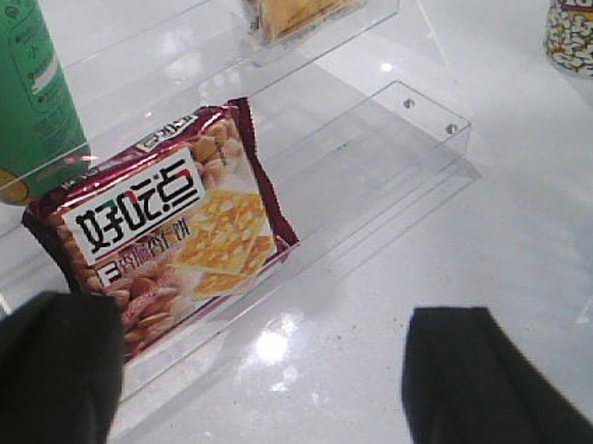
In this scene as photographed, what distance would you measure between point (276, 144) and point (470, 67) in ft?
0.64

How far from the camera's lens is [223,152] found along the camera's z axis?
1.316ft

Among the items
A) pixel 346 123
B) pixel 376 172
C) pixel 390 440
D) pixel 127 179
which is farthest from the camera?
pixel 346 123

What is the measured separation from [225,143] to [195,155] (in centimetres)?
2.2

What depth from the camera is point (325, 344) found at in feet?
1.44

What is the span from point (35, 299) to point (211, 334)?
34.0 centimetres

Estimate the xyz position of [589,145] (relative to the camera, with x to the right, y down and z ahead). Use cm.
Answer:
(22.7, -6.0, 54.3)

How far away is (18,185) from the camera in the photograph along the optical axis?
0.37m

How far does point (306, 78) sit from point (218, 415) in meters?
0.33

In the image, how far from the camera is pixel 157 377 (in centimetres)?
42.8

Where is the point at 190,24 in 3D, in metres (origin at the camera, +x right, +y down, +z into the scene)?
(-0.107, -0.201, 0.684)

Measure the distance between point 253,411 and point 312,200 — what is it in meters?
0.17

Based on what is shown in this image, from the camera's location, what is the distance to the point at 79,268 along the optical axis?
37.1 cm

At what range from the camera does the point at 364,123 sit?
1.885ft

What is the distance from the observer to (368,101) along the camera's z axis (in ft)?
1.94

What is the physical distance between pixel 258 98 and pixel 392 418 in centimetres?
31.2

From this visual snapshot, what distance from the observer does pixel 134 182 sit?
372 mm

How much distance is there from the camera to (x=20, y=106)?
34.5 cm

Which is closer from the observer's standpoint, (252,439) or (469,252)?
(252,439)

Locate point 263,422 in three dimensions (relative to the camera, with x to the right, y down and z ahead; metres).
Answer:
(-0.019, 0.117, 0.408)

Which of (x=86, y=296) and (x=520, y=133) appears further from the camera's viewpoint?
(x=520, y=133)

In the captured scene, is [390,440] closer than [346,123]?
Yes

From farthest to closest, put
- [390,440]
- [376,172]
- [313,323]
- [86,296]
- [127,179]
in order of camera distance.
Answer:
[376,172]
[313,323]
[390,440]
[127,179]
[86,296]
